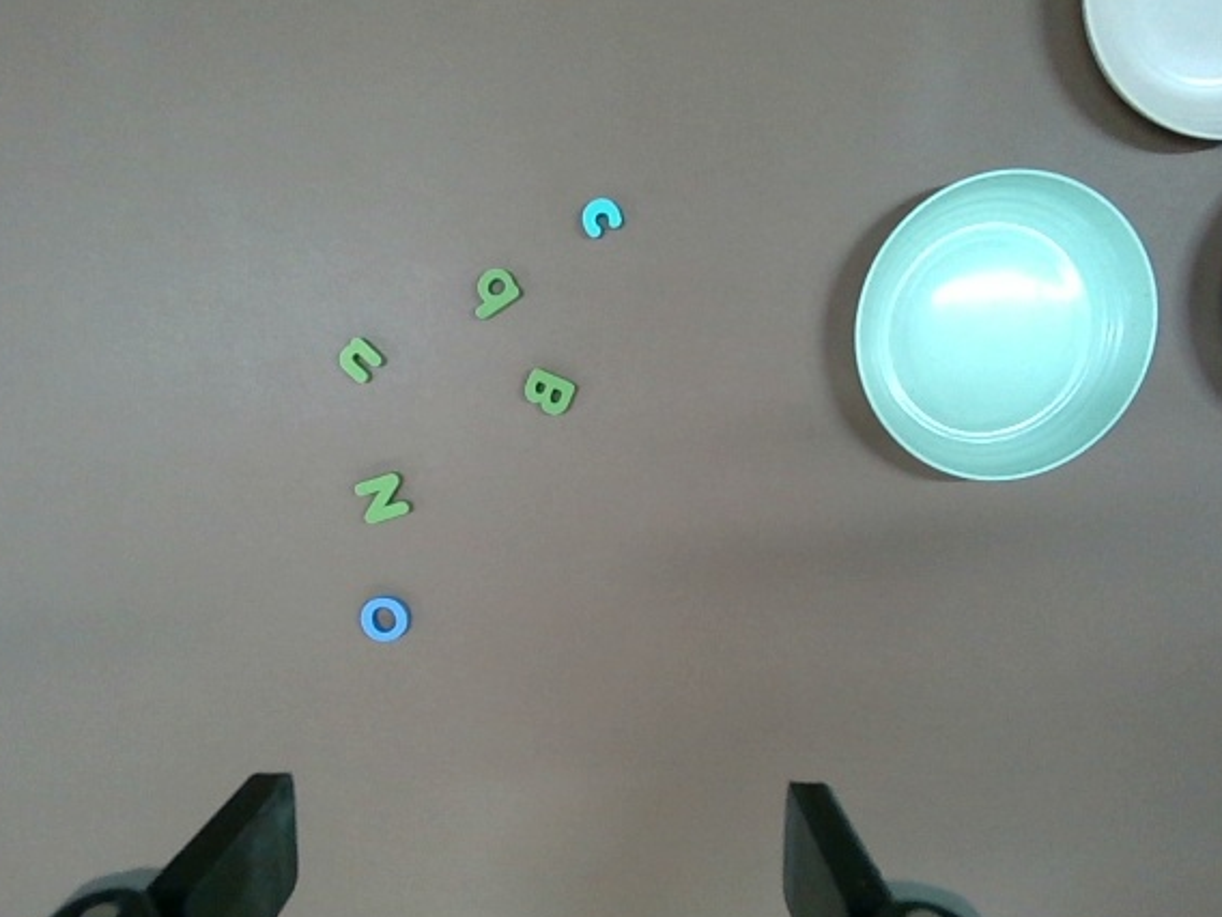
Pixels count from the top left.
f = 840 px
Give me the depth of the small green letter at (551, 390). 22.2 in.
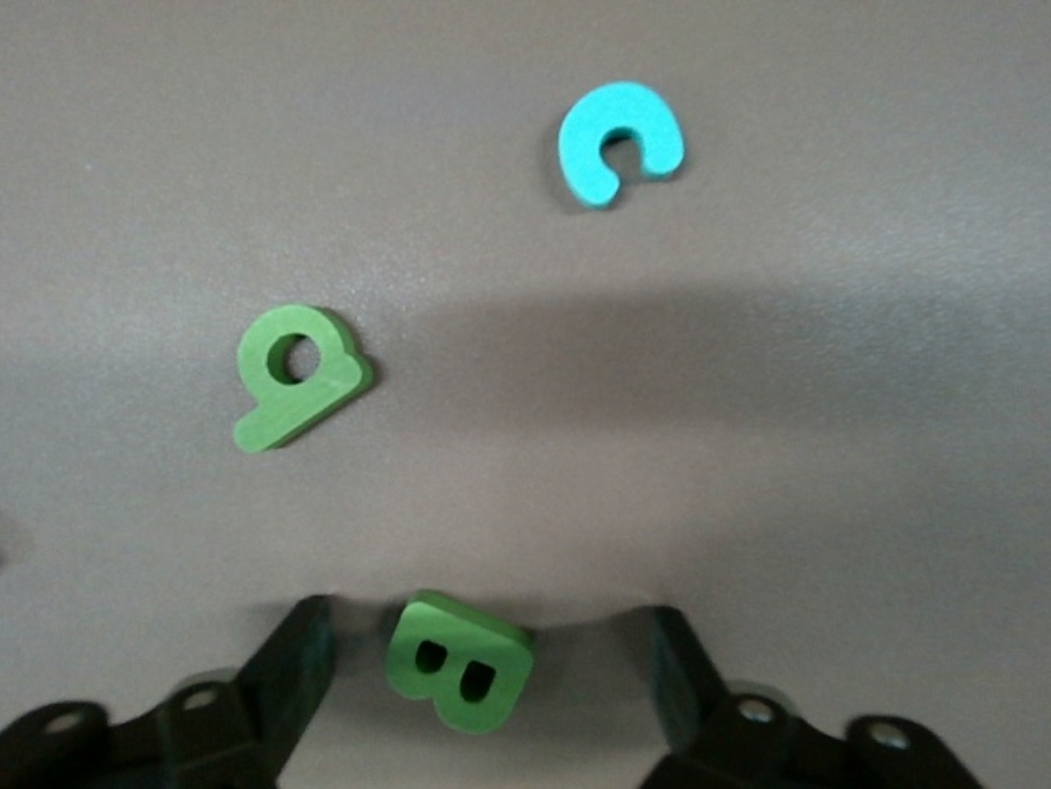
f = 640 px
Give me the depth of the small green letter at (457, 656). 5.5 in.
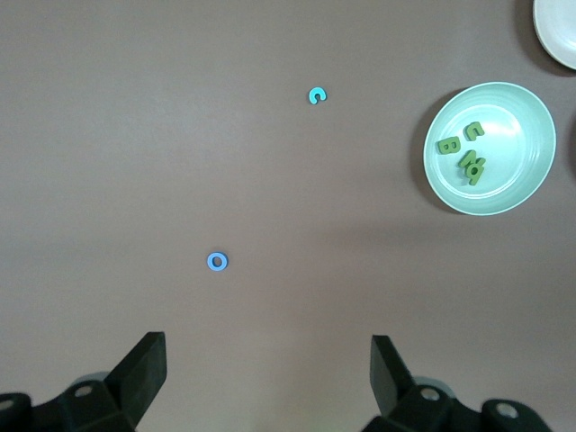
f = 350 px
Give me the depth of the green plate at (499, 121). 21.0 in.
